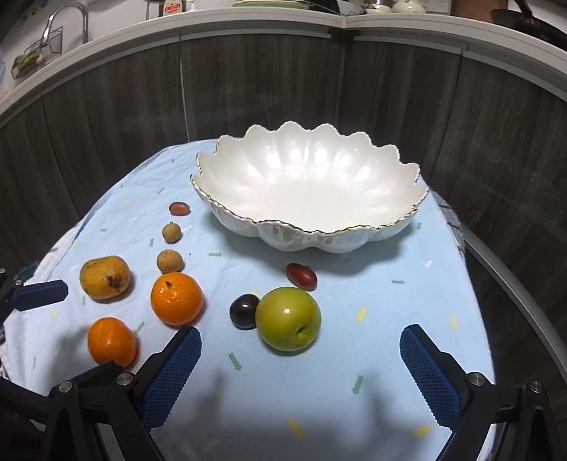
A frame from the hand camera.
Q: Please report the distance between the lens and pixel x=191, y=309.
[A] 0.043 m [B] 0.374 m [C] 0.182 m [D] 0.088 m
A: [C]
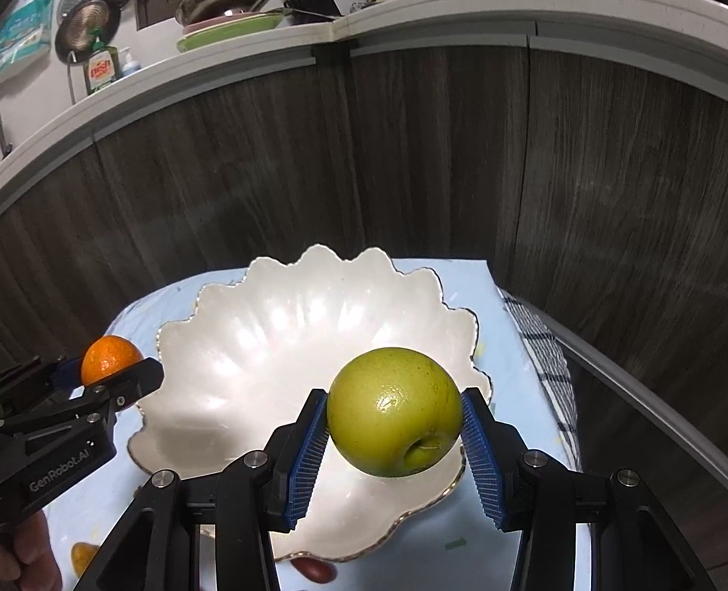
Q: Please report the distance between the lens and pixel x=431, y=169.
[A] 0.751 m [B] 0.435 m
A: [B]
